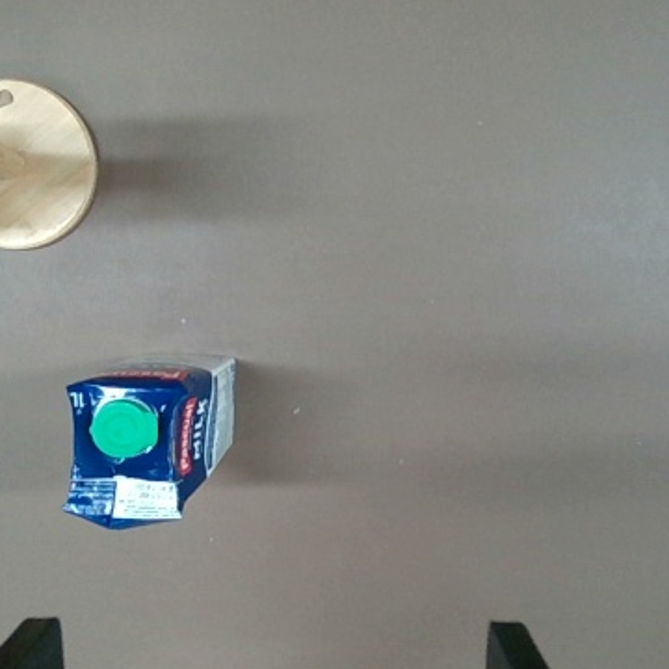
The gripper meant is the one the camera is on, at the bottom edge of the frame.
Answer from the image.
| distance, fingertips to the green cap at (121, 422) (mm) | 243 |
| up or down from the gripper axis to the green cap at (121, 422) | up |
